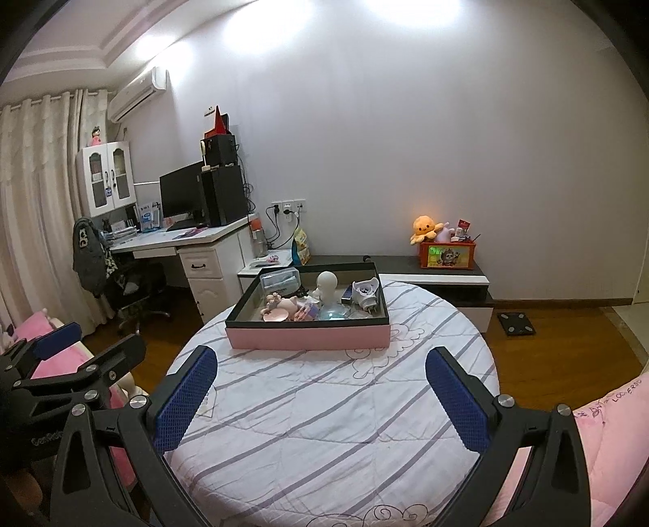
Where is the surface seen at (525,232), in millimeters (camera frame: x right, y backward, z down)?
(1396, -1244, -310)

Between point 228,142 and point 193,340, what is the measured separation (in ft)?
4.54

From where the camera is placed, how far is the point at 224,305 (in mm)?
1447

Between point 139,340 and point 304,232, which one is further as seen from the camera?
point 304,232

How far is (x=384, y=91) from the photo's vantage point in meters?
1.16

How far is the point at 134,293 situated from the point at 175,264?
656 mm

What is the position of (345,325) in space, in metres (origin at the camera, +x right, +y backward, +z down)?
(0.040, -0.382, 0.074)

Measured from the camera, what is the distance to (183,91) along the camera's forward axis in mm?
1406

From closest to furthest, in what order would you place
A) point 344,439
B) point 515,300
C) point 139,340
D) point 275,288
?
point 139,340
point 344,439
point 275,288
point 515,300

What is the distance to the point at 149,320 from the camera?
1.85 metres

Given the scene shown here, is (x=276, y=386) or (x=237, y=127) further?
(x=237, y=127)

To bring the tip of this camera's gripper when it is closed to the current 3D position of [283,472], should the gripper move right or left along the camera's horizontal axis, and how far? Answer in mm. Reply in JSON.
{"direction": "left", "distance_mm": 40}

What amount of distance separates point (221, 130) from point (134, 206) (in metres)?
1.47

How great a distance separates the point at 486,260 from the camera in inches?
55.61

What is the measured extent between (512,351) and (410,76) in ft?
5.77

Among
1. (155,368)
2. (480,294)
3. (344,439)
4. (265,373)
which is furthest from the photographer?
(155,368)

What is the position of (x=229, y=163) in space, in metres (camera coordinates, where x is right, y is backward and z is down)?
(-0.575, -1.407, -0.729)

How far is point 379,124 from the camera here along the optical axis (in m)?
1.26

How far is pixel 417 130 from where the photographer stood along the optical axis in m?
1.22

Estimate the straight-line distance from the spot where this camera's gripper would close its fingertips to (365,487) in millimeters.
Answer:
192

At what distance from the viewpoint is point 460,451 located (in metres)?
0.20

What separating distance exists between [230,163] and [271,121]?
0.40 m

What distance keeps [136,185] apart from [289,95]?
5.772ft

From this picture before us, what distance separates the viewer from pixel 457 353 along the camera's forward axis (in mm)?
344

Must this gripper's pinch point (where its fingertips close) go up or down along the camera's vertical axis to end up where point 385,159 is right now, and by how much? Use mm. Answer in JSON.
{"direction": "up", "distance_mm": 749}

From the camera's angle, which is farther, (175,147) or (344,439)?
(175,147)

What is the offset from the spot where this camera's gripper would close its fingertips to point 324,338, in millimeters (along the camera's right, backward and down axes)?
(7, -266, 62)
